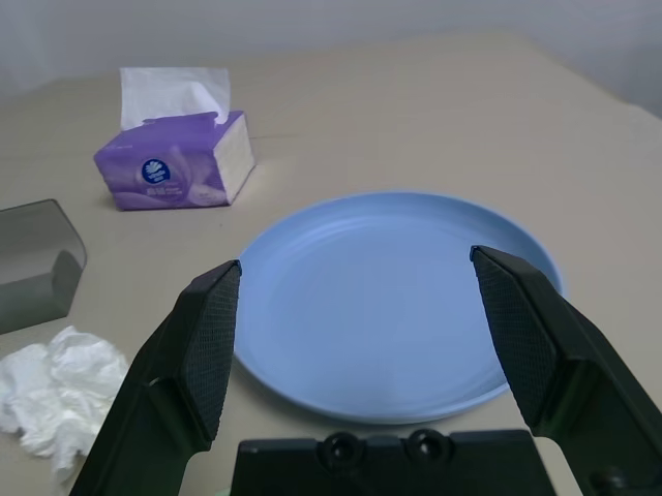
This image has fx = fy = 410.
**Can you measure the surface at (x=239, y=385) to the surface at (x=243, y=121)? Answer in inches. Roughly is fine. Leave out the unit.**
11

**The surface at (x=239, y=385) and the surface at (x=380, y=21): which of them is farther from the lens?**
surface at (x=380, y=21)

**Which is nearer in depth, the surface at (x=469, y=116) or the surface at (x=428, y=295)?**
surface at (x=428, y=295)

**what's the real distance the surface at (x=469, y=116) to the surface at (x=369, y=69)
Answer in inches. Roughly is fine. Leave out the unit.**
12

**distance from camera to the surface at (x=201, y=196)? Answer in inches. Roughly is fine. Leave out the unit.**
15

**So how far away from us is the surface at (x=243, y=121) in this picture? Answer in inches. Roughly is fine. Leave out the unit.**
16

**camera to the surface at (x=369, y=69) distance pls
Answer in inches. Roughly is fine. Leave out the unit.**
30

